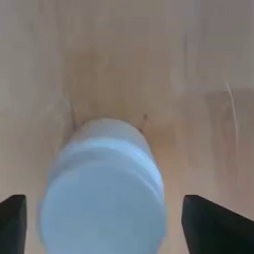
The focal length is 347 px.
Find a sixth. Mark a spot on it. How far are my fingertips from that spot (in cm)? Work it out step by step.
Where the fingertips would meet: at (113, 214), depth ≈ 10.9 cm
Sixth: at (101, 199), depth ≈ 9.3 cm
Ahead = object depth − fingertip depth = 9.3 − 10.9 = -1.6 cm
Right of the fingertips ≈ -0.5 cm
Down from the fingertips ≈ -0.7 cm
Distance = √(ahead² + right² + down²) = √((-1.6)² + (-0.5)² + (-0.7)²) = 1.8 cm
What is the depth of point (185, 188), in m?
0.163
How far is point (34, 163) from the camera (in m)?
0.169
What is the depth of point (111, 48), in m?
0.153
